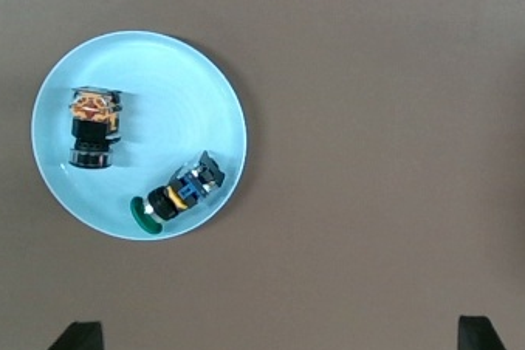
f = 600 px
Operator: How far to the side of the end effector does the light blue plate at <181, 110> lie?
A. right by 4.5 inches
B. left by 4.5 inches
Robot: B
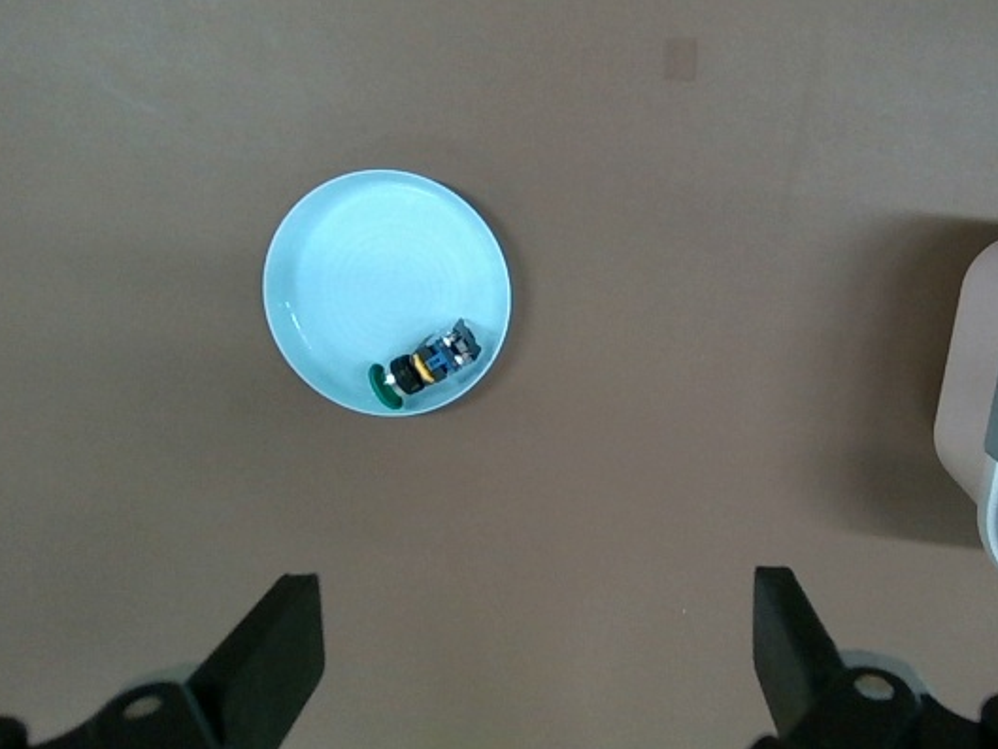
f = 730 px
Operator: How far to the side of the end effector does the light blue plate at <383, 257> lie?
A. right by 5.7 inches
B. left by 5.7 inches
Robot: B
